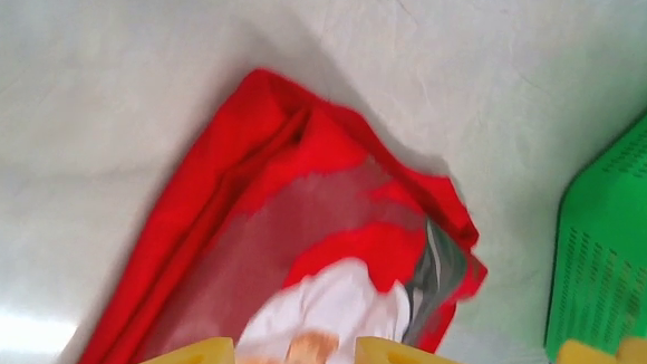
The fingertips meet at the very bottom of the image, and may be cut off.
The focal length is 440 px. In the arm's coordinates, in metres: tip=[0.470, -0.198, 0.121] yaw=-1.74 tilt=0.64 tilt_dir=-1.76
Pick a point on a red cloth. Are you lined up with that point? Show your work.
Red cloth: at (289, 175)
Spot straight below the gripper: (135, 193)
Error right in the image ≈ 0.050 m
Error up in the image ≈ 0.003 m
Image right, in the arm's axes = (cos(yaw), sin(yaw)) = (cos(-1.74), sin(-1.74)) = (-0.168, -0.986)
Image up, in the arm's axes = (-sin(yaw), cos(yaw)) = (0.986, -0.168)
Move = error right × image right + error up × image up = 0.050 × (-0.168, -0.986) + 0.003 × (0.986, -0.168) = (-0.005, -0.050) m
Goal = tip + move = (0.470, -0.198) + (-0.005, -0.050) = (0.465, -0.248) m
Length of the move = √((-0.005)² + (-0.050)²) = 0.050 m
Lined up (within 0.02 m)? 0.050 ≥ 0.02, so no
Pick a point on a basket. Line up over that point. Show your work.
Basket: at (604, 266)
Spot straight below the gripper: (135, 193)
Error right in the image ≈ 0.360 m
Error up in the image ≈ -0.155 m
Image right, in the arm's axes = (cos(yaw), sin(yaw)) = (cos(-1.74), sin(-1.74)) = (-0.168, -0.986)
Image up, in the arm's axes = (-sin(yaw), cos(yaw)) = (0.986, -0.168)
Move = error right × image right + error up × image up = 0.360 × (-0.168, -0.986) + (-0.155) × (0.986, -0.168) = (-0.213, -0.329) m
Goal = tip + move = (0.470, -0.198) + (-0.213, -0.329) = (0.257, -0.527) m
Length of the move = √((-0.213)² + (-0.329)²) = 0.392 m
Lined up to begin with (within 0.02 m)? 0.392 ≥ 0.02, so no
